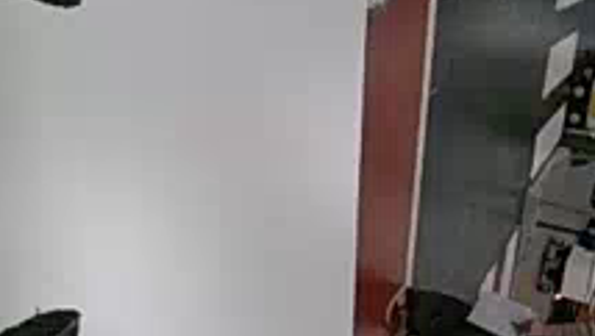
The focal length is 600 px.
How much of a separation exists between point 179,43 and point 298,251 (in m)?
0.260

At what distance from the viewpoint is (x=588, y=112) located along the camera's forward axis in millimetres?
7290

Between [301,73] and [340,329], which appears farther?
[340,329]

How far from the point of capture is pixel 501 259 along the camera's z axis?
18.610ft

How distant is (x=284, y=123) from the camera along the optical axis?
1.694 feet

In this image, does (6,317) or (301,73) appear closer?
(6,317)

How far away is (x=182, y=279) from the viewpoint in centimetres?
44.3

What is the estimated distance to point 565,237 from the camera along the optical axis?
24.010 ft

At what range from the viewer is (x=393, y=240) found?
129.80 inches

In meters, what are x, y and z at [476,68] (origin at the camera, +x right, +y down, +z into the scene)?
(1.181, -0.658, 3.903)

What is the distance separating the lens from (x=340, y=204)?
2.084 feet

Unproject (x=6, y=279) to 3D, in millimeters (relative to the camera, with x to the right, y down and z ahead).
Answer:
(-152, 58, 322)

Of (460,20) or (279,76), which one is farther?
(460,20)

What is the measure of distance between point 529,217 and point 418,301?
348.6 centimetres

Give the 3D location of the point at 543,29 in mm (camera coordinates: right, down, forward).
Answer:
(2200, -1243, 5262)

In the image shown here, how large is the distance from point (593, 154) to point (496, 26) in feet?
13.403

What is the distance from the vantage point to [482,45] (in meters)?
3.915

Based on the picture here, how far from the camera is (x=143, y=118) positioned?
379 mm

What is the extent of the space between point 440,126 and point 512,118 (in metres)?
1.699

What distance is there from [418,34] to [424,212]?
44.05 inches

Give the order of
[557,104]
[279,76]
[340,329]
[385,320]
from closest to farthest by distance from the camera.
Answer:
[279,76], [340,329], [385,320], [557,104]

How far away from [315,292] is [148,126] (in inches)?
12.23

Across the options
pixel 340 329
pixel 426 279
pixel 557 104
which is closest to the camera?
pixel 340 329
